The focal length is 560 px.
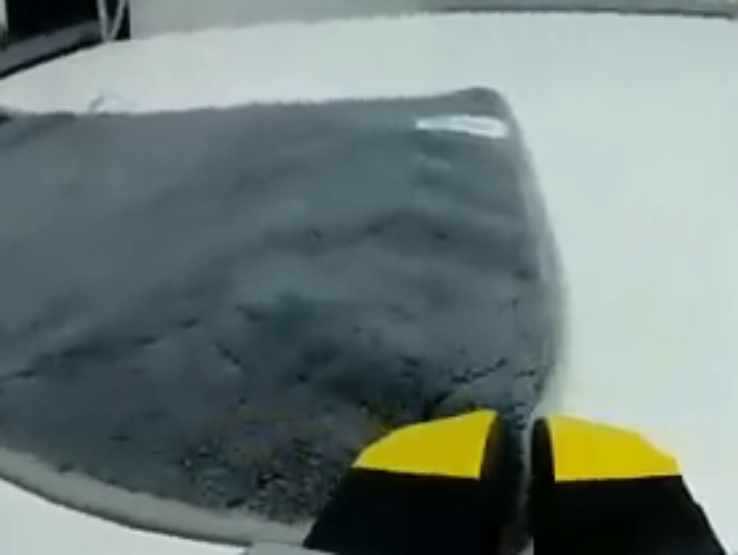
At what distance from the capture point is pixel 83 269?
0.715ft

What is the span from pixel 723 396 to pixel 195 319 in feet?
0.525

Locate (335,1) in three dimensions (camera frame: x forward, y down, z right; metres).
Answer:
(2.556, -1.342, -0.211)

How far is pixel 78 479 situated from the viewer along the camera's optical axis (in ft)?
0.416

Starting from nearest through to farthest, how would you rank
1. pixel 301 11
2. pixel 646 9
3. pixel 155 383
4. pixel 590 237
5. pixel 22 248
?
pixel 155 383 → pixel 590 237 → pixel 22 248 → pixel 646 9 → pixel 301 11

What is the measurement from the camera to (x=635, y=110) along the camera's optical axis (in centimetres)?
35.1

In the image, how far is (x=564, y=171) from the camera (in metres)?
0.271

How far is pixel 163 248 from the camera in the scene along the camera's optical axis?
22.8 centimetres

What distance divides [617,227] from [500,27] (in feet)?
2.123

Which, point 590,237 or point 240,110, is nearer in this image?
point 590,237

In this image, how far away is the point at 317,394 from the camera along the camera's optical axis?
5.70 inches

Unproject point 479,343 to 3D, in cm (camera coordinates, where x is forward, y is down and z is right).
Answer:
(15.5, 1.9, 3.0)

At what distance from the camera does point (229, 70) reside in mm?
610

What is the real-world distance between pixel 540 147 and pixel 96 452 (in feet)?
0.888

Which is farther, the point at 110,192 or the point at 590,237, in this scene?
the point at 110,192

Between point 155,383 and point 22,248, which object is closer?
point 155,383

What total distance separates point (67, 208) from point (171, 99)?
0.266m

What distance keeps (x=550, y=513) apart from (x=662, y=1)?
2.385 meters

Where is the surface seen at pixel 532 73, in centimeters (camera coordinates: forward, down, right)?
(46.9, -18.4, 14.5)

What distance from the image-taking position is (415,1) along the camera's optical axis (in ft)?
8.139

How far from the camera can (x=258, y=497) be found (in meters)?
0.122

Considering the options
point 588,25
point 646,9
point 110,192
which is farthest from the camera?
point 646,9

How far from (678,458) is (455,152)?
0.662 ft
